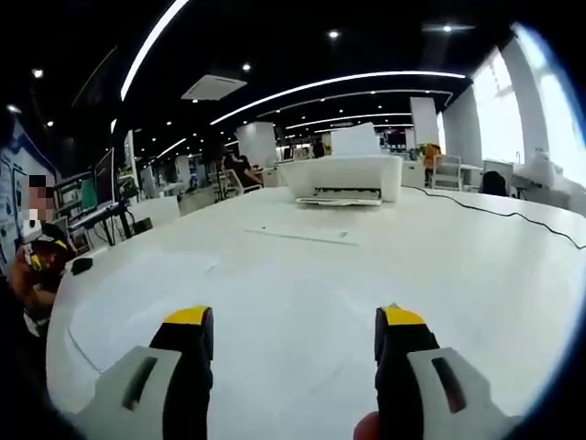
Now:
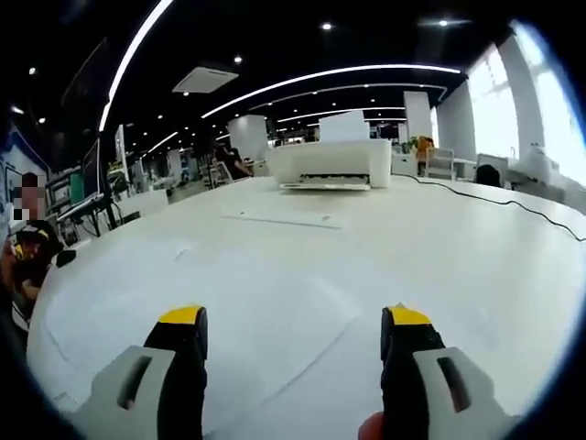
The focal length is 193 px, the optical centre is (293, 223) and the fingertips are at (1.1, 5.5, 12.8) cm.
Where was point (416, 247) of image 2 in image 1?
[425, 261]
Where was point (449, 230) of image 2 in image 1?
[454, 245]
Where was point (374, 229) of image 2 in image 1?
[388, 245]
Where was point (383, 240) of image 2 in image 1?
[396, 256]
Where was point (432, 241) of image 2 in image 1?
[439, 256]
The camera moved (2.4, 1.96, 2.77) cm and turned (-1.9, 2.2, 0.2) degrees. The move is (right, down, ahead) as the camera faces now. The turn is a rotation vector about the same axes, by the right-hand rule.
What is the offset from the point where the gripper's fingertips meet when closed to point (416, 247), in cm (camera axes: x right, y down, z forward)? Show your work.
Same point in image 1: (425, 261)
Lens distortion: too large to triangulate
Depth ~ 21.1 cm
Right of the camera ~ 15.8 cm
Down from the camera ~ 3.1 cm
Offset = (right, down, depth) - fingertips = (15.8, 3.1, 21.1) - (1.1, 5.5, 12.8) = (14.7, -2.4, 8.3) cm
Between the fingers? no
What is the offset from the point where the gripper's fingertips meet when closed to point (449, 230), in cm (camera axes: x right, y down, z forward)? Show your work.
Same point in image 1: (454, 245)
Lens distortion: too large to triangulate
Depth ~ 23.1 cm
Right of the camera ~ 24.6 cm
Down from the camera ~ 1.2 cm
Offset = (right, down, depth) - fingertips = (24.6, 1.2, 23.1) - (1.1, 5.5, 12.8) = (23.5, -4.3, 10.3) cm
Between the fingers? no
